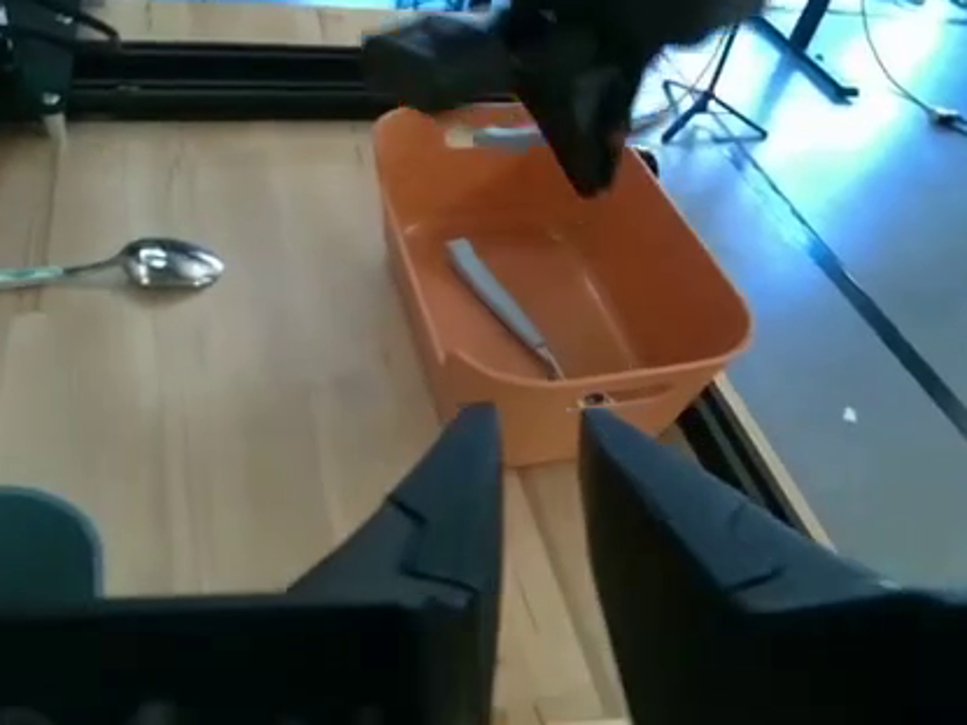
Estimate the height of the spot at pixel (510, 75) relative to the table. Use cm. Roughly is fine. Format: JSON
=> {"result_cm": 17}
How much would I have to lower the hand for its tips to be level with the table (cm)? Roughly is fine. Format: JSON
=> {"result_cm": 21}
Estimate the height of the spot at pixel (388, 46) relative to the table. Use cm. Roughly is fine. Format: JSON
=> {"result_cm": 17}
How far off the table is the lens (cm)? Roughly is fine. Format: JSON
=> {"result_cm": 30}
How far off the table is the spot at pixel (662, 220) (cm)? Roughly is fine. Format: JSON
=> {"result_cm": 7}
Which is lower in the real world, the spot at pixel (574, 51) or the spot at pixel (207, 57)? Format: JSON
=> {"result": "spot at pixel (207, 57)"}
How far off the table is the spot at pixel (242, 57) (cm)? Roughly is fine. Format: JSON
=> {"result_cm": 2}
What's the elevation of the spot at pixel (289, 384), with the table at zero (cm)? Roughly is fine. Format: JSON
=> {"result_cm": 0}
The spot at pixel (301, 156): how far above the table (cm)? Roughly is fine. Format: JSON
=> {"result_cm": 0}
